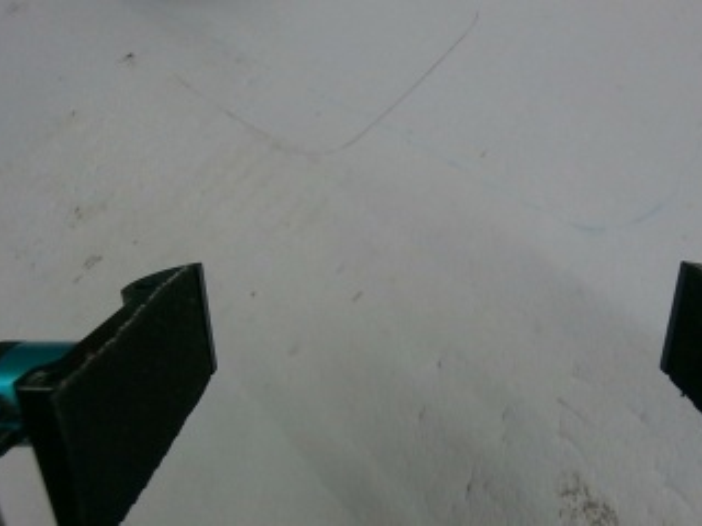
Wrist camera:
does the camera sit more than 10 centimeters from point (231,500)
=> yes
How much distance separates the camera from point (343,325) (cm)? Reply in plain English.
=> The z-distance from the camera to point (343,325) is 18.9 centimeters.
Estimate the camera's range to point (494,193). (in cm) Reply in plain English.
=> The distance between the lens and point (494,193) is 20.3 centimeters.
